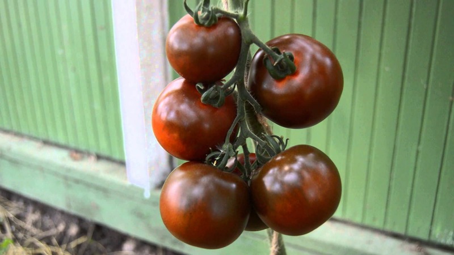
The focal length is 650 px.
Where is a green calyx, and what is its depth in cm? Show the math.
Pixel: (214, 94)
Endpoints: (198, 92), (232, 92)
Apparent size = 232 - 198 = 34 px
Physical size ~ 2.3 cm
Depth = focal length * physical size / apparent size = 650 * 2.3 / 34 = 44.0 cm
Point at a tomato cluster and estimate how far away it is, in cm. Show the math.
Pixel: (207, 129)
Endpoints: (236, 20), (245, 229)
Apparent size = sqrt((245 - 236)**2 + (229 - 20)**2) = 209 px
Physical size ~ 14.6 cm
Depth = focal length * physical size / apparent size = 650 * 14.6 / 209 = 45.4 cm
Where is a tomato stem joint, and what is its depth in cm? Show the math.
Pixel: (280, 64)
Endpoints: (263, 63), (295, 66)
Apparent size = sqrt((295 - 263)**2 + (66 - 63)**2) = 32 px
Physical size ~ 2.2 cm
Depth = focal length * physical size / apparent size = 650 * 2.2 / 32 = 44.7 cm
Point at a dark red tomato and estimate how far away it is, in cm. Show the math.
Pixel: (300, 85)
Endpoints: (266, 117), (330, 51)
Apparent size = sqrt((330 - 266)**2 + (117 - 51)**2) = 92 px
Physical size ~ 6.3 cm
Depth = focal length * physical size / apparent size = 650 * 6.3 / 92 = 44.5 cm
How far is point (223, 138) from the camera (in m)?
0.457
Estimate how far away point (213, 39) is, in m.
0.425
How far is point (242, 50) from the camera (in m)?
0.440
